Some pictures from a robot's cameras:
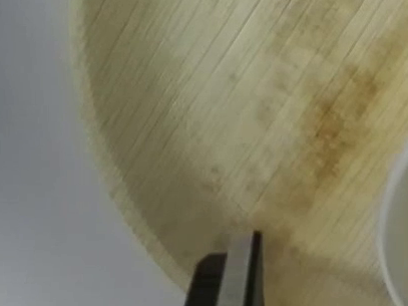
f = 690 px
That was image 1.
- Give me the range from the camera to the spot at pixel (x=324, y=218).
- 0.265m.
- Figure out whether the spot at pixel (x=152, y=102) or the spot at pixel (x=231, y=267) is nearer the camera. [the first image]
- The spot at pixel (x=231, y=267).
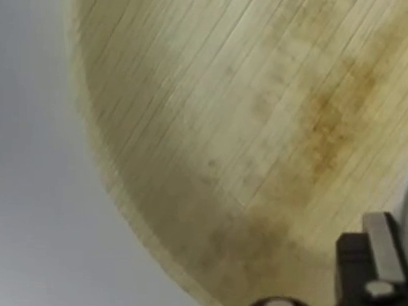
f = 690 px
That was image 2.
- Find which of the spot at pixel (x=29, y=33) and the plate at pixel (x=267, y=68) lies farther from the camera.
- The spot at pixel (x=29, y=33).
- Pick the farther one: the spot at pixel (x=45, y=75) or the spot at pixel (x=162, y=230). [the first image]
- The spot at pixel (x=45, y=75).
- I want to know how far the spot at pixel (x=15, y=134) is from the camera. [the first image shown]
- 0.340m.
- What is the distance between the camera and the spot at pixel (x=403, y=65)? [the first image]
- 0.237m.
